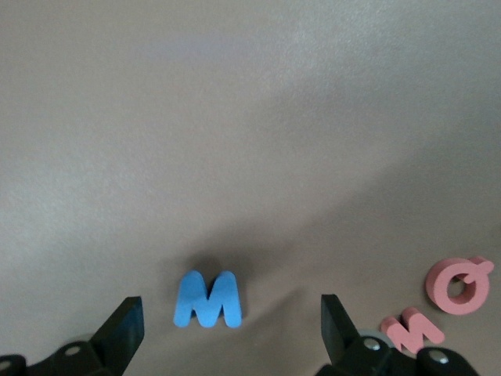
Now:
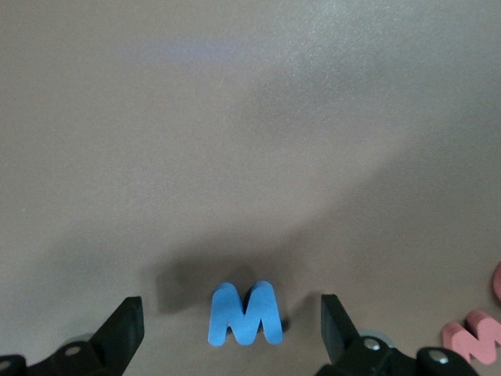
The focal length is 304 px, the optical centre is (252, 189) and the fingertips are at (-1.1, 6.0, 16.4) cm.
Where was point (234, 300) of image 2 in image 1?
[200, 287]
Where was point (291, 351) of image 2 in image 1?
[248, 335]
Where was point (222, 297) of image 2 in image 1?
[189, 283]
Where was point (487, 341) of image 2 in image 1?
[416, 334]
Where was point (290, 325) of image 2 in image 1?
[249, 312]
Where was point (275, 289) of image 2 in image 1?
[238, 279]
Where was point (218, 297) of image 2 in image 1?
[186, 283]
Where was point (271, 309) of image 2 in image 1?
[232, 296]
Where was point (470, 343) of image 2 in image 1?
[402, 335]
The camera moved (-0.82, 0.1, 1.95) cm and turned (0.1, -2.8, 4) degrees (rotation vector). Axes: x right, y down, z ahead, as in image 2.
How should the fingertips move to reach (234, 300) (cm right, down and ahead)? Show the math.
Match in image 1: (200, 287)
Lens distortion: small
With the camera's turn undone = (200, 287) rotated by (-0.1, 2.8, -4) degrees = (222, 290)
Parallax in x = 222 − 234 = -12 px
Pixels from centre = 222 − 252 = -30 px
Depth = (focal length × move right − pixels from centre × move ahead) ÷ parallax = (304 × (-0.82) − (-30) × 1.95) ÷ (-12) = (-249.28 − (-58.5)) ÷ (-12) = -190.78 ÷ (-12) = 15.9 cm
Right of the camera = (x − centre x) × depth ÷ focal length = (234 − 252) × 15.9 ÷ 304 = -0.9 cm
Down from the camera = (y − centre y) × depth ÷ focal length = (300 − 189) × 15.9 ÷ 304 = 5.8 cm
Offset = (right, down, depth) − fingertips = (-0.9, 5.8, 15.9) − (-1.1, 6.0, 16.4) = (0.2, -0.2, -0.5) cm
Between the fingers? yes
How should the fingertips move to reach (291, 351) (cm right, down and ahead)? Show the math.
Match in image 1: (248, 335)
Lens distortion: small
With the camera's turn undone = (248, 335) rotated by (-0.1, 2.8, -4) degrees = (273, 335)
Parallax in x = 273 − 291 = -18 px
Pixels from centre = 273 − 252 = 21 px
Depth = (focal length × move right − pixels from centre × move ahead) ÷ parallax = (304 × (-0.82) − 21 × 1.95) ÷ (-18) = (-249.28 − 40.95) ÷ (-18) = -290.23 ÷ (-18) = 16.1 cm
Right of the camera = (x − centre x) × depth ÷ focal length = (291 − 252) × 16.1 ÷ 304 = 2.1 cm
Down from the camera = (y − centre y) × depth ÷ focal length = (351 − 189) × 16.1 ÷ 304 = 8.6 cm
Offset = (right, down, depth) − fingertips = (2.1, 8.6, 16.1) − (-1.1, 6.0, 16.4) = (3.2, 2.6, -0.3) cm
Between the fingers? no
